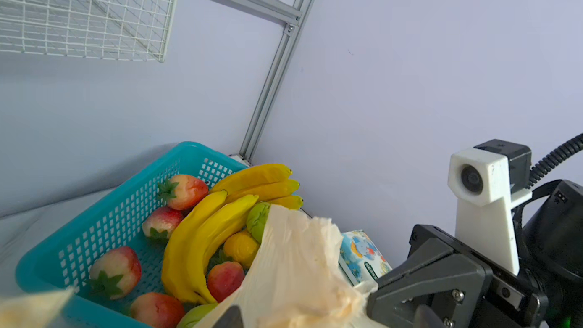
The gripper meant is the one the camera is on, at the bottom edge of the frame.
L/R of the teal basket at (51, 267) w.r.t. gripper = Left
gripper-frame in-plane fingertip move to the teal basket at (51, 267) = Left: 12.2 inches, then down: 6.1 inches
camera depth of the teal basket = 12.5 inches
